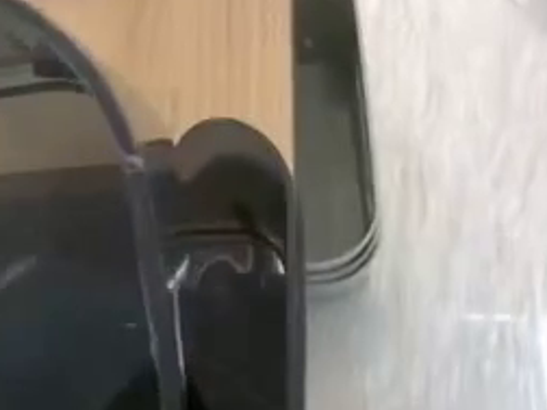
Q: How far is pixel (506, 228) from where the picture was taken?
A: Approx. 0.413 m
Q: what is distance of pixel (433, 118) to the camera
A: Approx. 0.437 m
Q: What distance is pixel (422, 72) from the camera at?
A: Approx. 0.445 m
